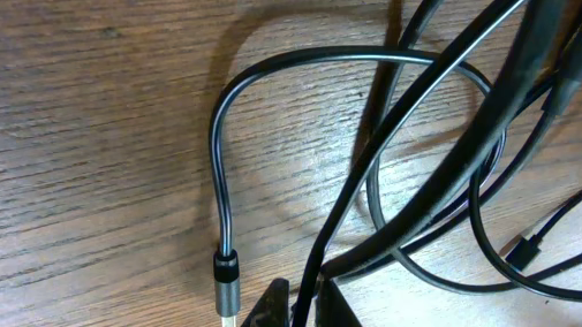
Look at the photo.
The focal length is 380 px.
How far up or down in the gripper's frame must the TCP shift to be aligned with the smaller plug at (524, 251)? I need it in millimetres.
down by 59
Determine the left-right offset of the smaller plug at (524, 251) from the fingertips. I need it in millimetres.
right by 117
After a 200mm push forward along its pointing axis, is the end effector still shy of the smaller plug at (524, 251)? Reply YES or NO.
NO
